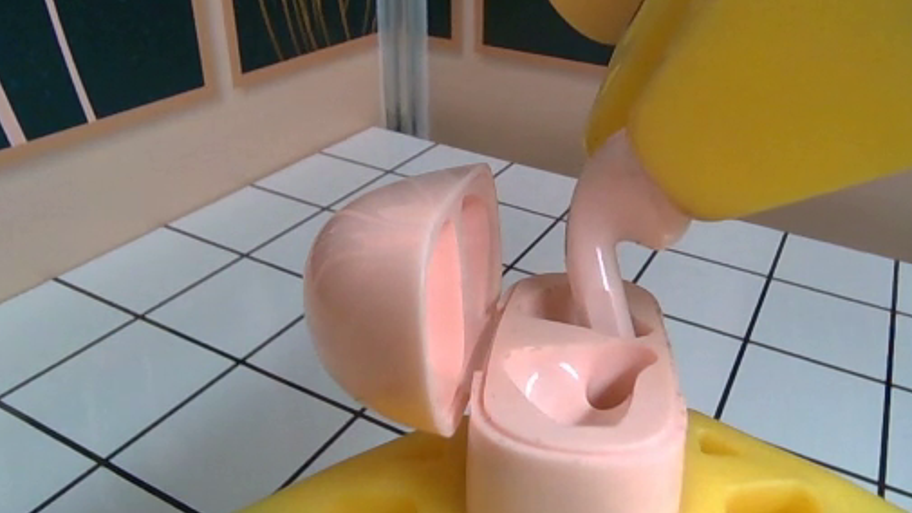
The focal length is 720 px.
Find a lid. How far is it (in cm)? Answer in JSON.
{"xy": [401, 273], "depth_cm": 6.8}
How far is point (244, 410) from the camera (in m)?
0.441
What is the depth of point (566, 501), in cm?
6.3
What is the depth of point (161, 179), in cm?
62.5
